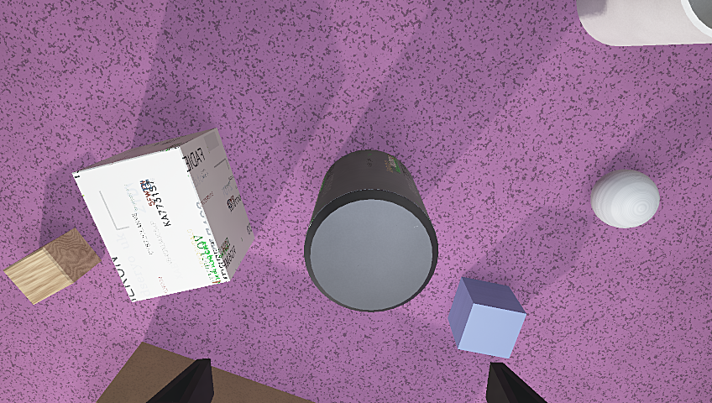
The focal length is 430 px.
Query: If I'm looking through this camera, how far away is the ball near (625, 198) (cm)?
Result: Depth: 29.7 cm.
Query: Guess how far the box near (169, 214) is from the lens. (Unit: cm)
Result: 26.9 cm from the camera.
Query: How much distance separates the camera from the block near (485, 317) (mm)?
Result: Looks like 325 mm.
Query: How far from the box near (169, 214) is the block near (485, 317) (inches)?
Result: Somewhere around 9.2 in.
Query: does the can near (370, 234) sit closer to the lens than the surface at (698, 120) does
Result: Yes.
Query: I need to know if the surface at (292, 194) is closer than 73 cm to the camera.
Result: Yes.
